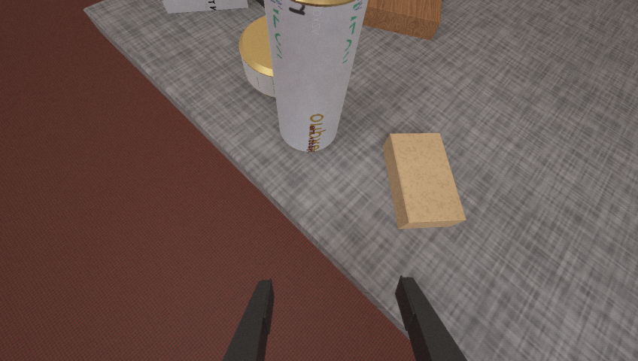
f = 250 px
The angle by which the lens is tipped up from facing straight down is 24 degrees.
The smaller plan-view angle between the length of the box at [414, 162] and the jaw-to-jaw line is 88 degrees.
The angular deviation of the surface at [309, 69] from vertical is 0 degrees.
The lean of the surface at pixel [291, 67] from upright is 0 degrees.
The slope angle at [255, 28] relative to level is 0 degrees.
